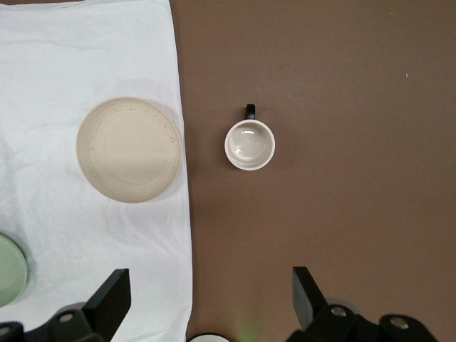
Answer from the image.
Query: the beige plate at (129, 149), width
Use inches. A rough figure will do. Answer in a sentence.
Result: My estimate is 9 in.
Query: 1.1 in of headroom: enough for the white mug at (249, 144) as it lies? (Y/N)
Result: N
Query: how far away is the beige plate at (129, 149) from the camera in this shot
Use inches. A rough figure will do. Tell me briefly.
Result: 24 in.
